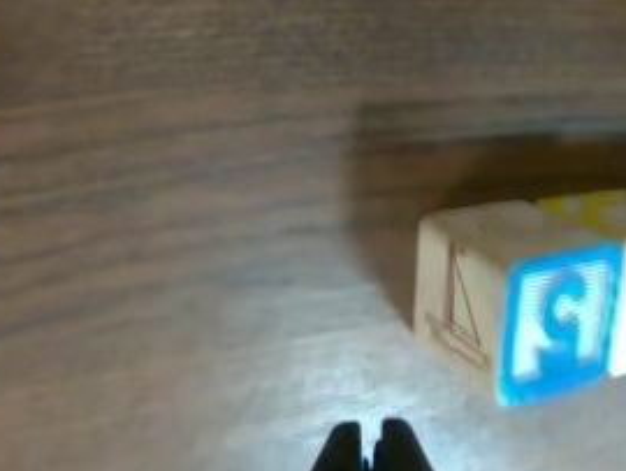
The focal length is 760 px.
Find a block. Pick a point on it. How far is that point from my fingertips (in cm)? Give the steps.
Where the fingertips would meet: pixel (370, 460), depth ≈ 9.5 cm
Block: pixel (518, 272), depth ≈ 13.7 cm
Forward = object depth − fingertip depth = 13.7 − 9.5 = 4.2 cm
Right of the fingertips ≈ 2.6 cm
Down from the fingertips ≈ -1.9 cm
Distance = √(forward² + right² + down²) = √(4.2² + 2.6² + (-1.9)²) = 5.3 cm
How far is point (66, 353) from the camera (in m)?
0.131
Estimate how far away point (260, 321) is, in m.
0.149
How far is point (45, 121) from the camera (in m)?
0.120
